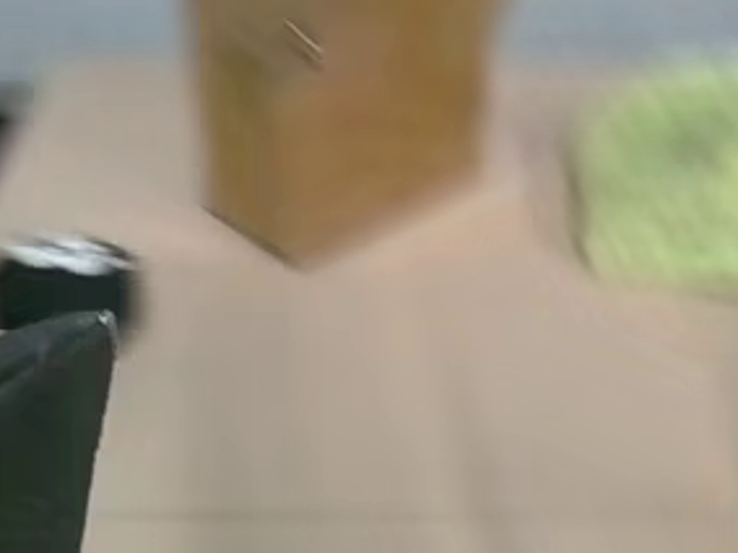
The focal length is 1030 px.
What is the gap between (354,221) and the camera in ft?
1.515

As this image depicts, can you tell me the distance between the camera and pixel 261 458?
0.364 metres

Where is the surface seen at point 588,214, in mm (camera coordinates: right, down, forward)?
(103, -29, 480)

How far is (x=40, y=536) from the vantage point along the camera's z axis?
7.9 centimetres

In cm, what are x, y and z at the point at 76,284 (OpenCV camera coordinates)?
(-11.0, 0.3, 38.6)

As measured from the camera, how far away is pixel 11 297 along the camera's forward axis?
0.384m

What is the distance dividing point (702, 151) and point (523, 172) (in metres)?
0.097

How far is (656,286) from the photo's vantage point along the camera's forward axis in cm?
45.0

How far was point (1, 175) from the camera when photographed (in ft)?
1.793

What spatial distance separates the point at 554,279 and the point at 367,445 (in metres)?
0.136

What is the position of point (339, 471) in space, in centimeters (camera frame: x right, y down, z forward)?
(-1.0, 6.8, 35.8)

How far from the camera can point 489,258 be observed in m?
0.471

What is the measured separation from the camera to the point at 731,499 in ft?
1.119

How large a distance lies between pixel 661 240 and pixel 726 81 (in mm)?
91

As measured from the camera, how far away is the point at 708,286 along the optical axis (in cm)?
44.4

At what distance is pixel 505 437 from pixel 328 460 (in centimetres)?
6.5

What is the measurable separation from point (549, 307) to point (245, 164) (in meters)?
0.142

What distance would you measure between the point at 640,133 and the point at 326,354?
192 mm
